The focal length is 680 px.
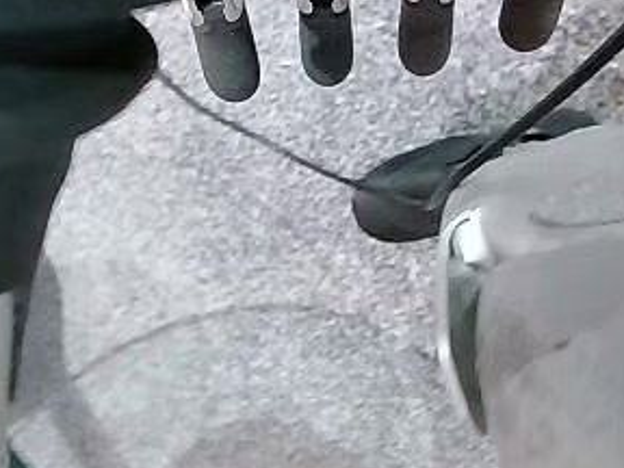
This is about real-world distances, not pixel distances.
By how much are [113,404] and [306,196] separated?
0.898ft

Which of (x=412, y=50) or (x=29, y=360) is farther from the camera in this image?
(x=29, y=360)

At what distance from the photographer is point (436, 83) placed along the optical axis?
20.60 inches

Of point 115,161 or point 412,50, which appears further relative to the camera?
point 115,161

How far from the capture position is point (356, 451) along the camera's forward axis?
598 mm

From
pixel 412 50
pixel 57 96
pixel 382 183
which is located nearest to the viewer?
pixel 57 96

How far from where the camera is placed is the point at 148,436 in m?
0.648

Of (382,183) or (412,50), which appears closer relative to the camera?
(412,50)

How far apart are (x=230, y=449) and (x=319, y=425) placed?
88mm

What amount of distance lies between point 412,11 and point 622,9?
37.5cm

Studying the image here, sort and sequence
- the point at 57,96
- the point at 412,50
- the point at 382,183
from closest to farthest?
the point at 57,96 → the point at 412,50 → the point at 382,183

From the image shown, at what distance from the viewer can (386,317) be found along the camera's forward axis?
0.565m

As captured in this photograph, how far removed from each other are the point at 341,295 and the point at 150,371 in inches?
7.62

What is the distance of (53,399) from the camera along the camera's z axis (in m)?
0.667

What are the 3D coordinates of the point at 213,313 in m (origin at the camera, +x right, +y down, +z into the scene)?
(-0.085, 0.069, 0.600)

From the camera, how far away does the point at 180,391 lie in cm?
62.7

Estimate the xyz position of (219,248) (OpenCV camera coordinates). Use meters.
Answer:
(-0.078, 0.012, 0.585)

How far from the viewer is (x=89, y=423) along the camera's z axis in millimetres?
661

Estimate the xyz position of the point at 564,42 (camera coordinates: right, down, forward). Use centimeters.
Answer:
(18.6, -14.1, 49.4)

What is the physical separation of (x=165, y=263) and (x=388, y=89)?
0.242 meters

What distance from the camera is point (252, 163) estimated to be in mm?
563

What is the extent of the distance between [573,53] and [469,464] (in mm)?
346

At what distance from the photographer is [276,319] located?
587 millimetres
